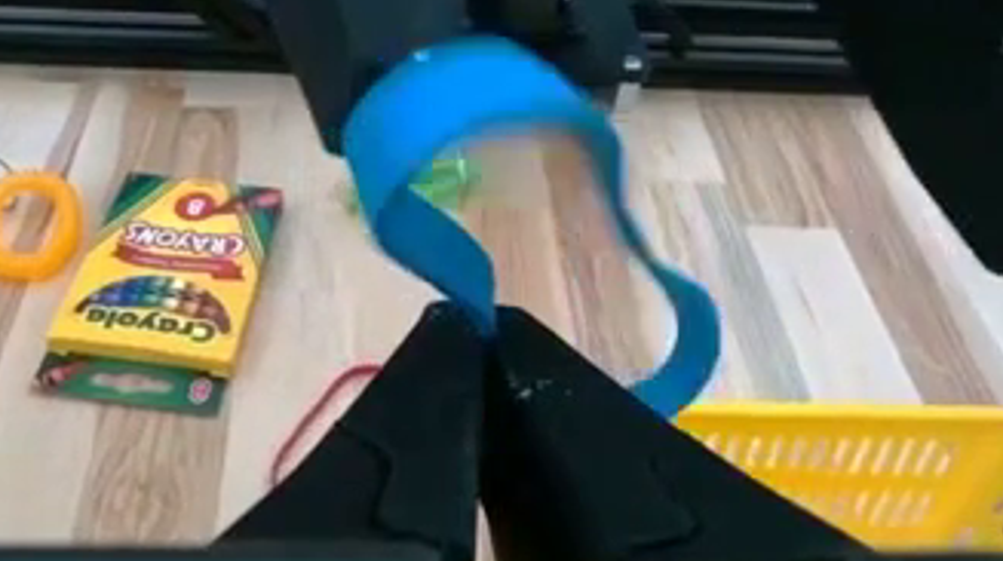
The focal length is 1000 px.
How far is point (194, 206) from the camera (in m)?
0.427
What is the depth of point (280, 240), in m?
0.429
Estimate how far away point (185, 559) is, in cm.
3.6
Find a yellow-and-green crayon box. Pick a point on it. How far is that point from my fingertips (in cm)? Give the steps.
Where the fingertips would meet: pixel (480, 344), depth ≈ 10.9 cm
Yellow-and-green crayon box: pixel (176, 262), depth ≈ 40.2 cm
Forward = object depth − fingertip depth = 40.2 − 10.9 = 29.3 cm
Right of the fingertips ≈ -9.4 cm
Down from the fingertips ≈ 1.6 cm
Distance = √(forward² + right² + down²) = √(29.3² + (-9.4)² + 1.6²) = 30.8 cm
